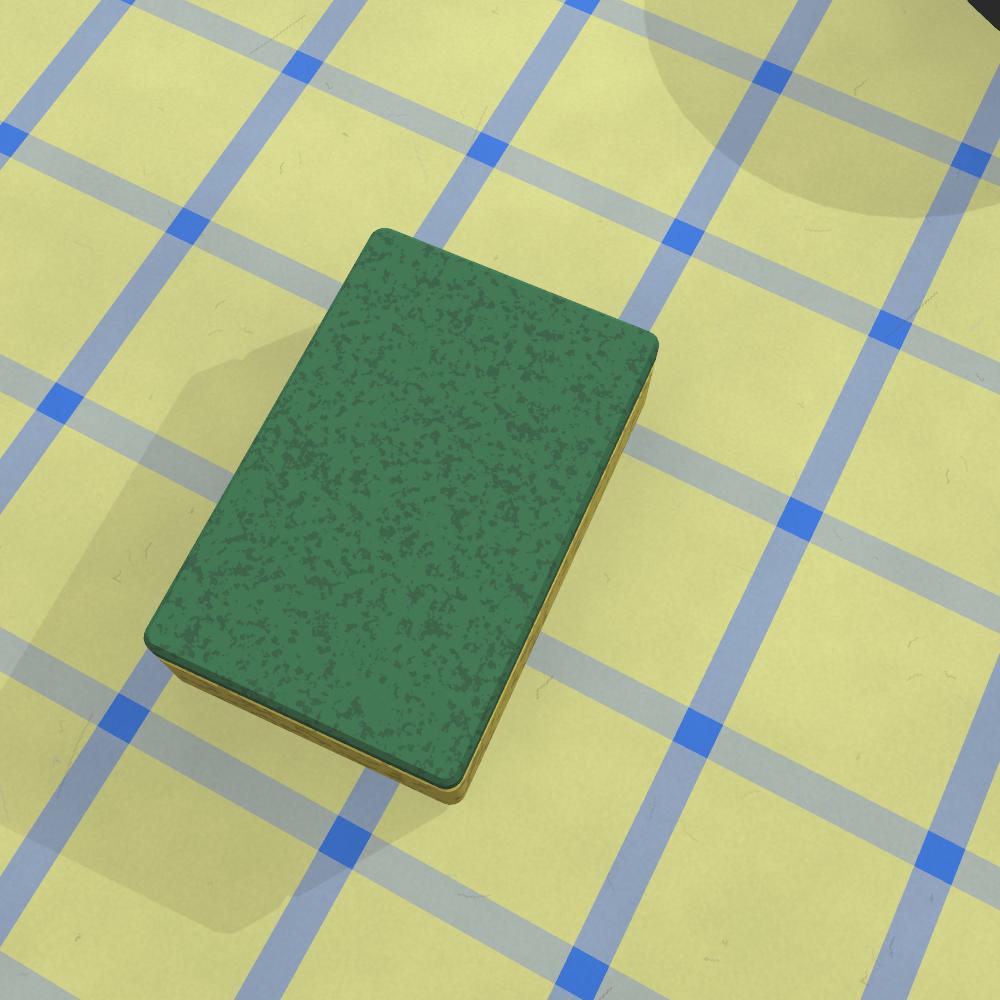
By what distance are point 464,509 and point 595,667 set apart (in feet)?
0.14

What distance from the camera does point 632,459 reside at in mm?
257

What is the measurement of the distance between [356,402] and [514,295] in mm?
36

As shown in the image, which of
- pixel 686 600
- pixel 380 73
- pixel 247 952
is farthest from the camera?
pixel 380 73

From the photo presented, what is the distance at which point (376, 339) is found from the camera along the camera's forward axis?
0.24m

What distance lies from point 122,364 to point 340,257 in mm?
51

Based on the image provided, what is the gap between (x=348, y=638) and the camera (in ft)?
0.71

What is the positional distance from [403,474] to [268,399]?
0.05 metres

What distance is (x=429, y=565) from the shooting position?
0.22 metres

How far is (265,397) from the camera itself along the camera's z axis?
10.32 inches

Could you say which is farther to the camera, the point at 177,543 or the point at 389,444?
the point at 177,543

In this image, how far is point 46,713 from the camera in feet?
0.78

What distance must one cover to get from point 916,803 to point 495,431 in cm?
10.2

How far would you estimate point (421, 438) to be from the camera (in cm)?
23.0

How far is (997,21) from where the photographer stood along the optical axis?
0.29 m

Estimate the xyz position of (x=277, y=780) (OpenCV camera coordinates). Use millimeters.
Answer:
(-41, 51, 235)

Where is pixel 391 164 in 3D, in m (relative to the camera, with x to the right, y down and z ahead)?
(-0.024, -0.074, 0.282)

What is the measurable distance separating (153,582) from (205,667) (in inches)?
1.53

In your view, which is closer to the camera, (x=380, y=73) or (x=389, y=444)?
(x=389, y=444)

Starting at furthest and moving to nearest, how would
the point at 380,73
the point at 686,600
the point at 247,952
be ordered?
the point at 380,73 → the point at 686,600 → the point at 247,952

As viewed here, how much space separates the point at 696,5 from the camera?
0.30 m

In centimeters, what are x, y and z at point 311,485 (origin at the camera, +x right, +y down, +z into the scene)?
(-3.3, -0.3, 22.7)
